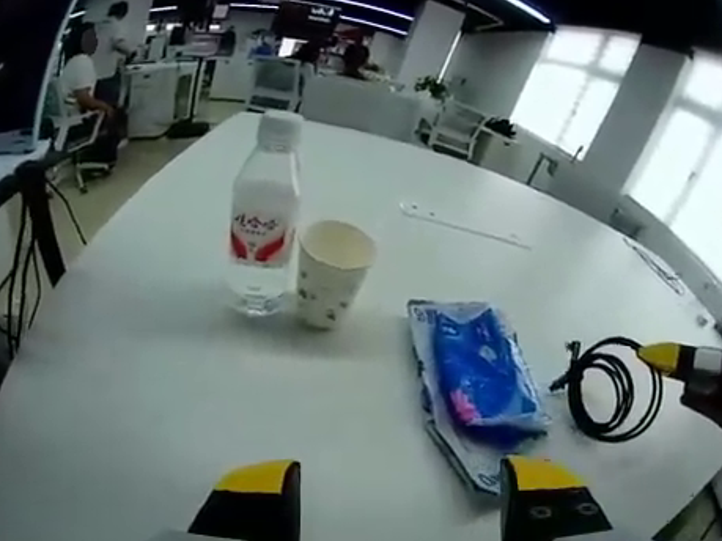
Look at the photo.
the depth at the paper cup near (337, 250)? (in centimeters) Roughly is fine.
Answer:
It's roughly 28cm from the lens.
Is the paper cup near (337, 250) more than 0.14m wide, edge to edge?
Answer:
No
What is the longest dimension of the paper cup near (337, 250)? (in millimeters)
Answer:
Approximately 96mm.
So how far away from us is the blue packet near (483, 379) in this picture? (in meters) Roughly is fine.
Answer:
Roughly 0.29m.
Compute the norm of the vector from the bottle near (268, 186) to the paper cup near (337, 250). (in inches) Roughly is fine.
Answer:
About 4in apart.
